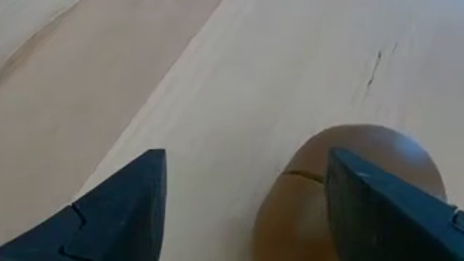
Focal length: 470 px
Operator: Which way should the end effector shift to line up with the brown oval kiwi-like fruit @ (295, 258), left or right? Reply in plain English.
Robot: Measured against the claw, the brown oval kiwi-like fruit @ (295, 258) lies right.
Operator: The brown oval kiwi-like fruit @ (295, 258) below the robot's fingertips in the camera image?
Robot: Yes.
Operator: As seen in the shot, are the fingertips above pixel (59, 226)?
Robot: Yes.
